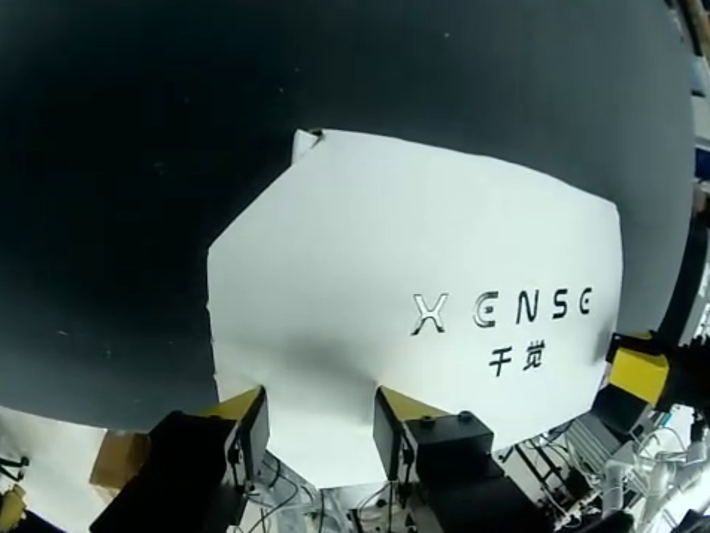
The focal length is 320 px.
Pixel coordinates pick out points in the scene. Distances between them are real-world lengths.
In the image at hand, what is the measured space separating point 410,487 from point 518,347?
101mm

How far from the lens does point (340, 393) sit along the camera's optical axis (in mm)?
117

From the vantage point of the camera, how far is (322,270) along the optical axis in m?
0.109

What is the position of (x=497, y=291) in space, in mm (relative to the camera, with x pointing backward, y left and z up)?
(-131, -64, -11)

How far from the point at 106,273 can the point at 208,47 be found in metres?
0.119

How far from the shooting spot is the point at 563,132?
16.9cm

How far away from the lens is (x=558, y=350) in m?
0.149

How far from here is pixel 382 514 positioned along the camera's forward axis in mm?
1614

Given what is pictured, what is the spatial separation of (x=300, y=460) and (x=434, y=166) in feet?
0.444

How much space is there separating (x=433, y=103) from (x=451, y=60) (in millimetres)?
30

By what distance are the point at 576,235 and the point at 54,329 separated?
30.2cm

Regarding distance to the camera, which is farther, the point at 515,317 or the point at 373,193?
the point at 515,317

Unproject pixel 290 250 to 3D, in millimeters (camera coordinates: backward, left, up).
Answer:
(-106, 22, 6)

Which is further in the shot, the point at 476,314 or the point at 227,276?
the point at 476,314

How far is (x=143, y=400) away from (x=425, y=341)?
166 mm

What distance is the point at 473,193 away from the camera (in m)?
0.120

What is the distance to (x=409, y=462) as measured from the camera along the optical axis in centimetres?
7.0

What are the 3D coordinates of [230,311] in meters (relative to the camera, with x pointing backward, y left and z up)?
(-0.108, 0.045, -0.016)

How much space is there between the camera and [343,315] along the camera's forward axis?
11.3 cm

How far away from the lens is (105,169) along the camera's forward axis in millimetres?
105
